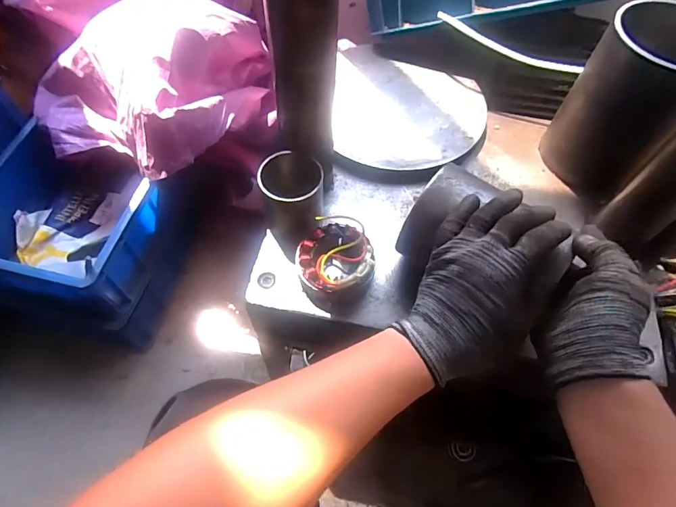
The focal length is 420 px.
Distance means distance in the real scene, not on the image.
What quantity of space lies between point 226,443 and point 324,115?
1.088 ft

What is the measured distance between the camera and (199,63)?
642 millimetres

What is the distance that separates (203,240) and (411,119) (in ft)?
1.706

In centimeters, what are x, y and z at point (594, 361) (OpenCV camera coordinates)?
(18.9, 8.0, 31.1)

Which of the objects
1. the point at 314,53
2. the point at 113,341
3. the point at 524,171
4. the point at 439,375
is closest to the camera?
the point at 439,375

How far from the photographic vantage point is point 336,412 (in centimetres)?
32.1

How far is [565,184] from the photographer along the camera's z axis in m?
0.571

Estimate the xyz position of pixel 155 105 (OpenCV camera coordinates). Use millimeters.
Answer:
(-263, -213, 609)

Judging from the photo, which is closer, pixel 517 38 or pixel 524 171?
pixel 524 171

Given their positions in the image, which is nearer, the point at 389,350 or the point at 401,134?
the point at 389,350

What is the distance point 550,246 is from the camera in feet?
1.153

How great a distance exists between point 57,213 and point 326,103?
682 millimetres

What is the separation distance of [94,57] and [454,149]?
1.940ft

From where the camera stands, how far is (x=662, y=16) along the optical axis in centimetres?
51.8

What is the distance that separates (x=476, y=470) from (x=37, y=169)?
1007mm

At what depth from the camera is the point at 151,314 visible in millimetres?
882

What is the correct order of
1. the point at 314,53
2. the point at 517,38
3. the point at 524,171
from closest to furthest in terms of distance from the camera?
the point at 314,53 < the point at 524,171 < the point at 517,38

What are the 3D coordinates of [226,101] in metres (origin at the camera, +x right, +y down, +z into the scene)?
(-0.183, -0.250, 0.697)

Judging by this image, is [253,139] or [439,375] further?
[253,139]

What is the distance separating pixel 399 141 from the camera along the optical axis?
1.910 ft

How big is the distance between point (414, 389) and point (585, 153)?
0.397m

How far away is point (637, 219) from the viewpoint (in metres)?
0.479

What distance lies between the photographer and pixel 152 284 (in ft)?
2.832
